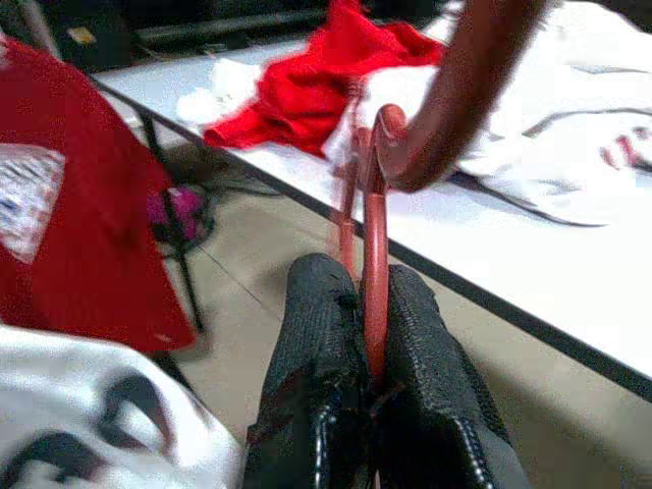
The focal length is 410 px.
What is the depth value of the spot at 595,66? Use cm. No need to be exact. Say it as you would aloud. Thirty-nine centimetres.
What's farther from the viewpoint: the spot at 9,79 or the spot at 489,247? The spot at 9,79.
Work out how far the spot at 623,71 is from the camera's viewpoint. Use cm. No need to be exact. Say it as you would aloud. Thirty-nine centimetres.
